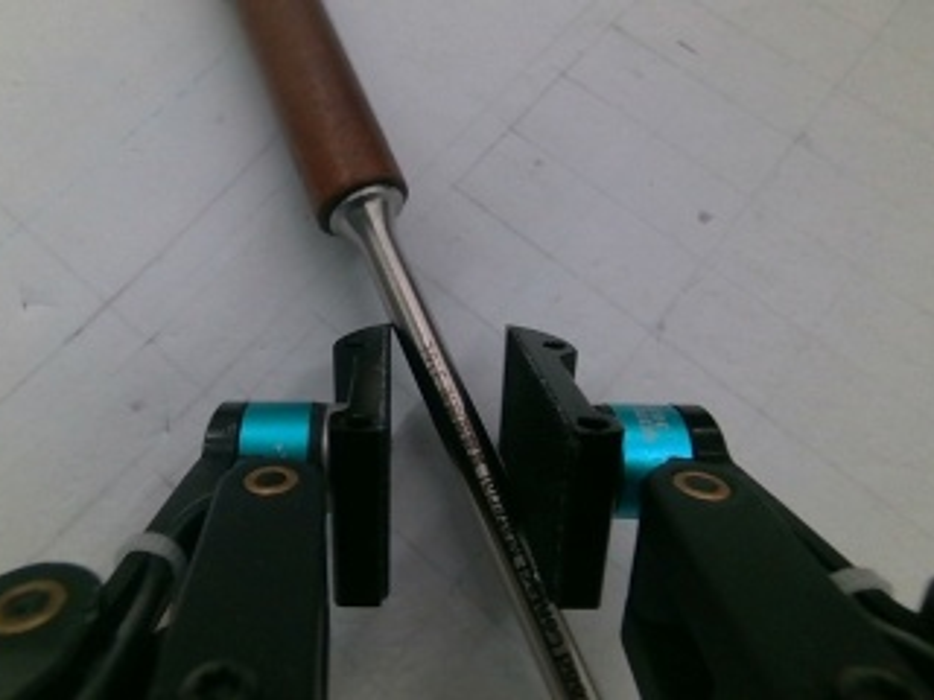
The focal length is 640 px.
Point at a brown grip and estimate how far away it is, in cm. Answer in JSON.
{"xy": [340, 144], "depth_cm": 10.4}
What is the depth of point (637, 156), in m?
0.13
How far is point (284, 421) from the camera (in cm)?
7.7
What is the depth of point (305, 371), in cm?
11.5
